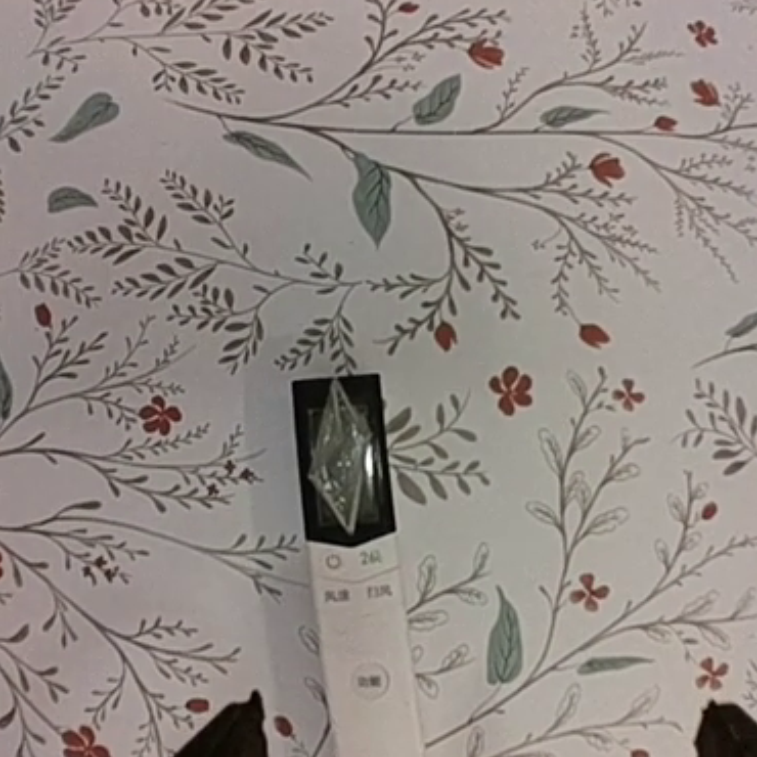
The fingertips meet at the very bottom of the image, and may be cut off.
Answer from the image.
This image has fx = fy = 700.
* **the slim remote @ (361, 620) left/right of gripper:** left
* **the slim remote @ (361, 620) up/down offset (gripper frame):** down 6.6 cm
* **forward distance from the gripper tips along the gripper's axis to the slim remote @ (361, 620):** 9.2 cm
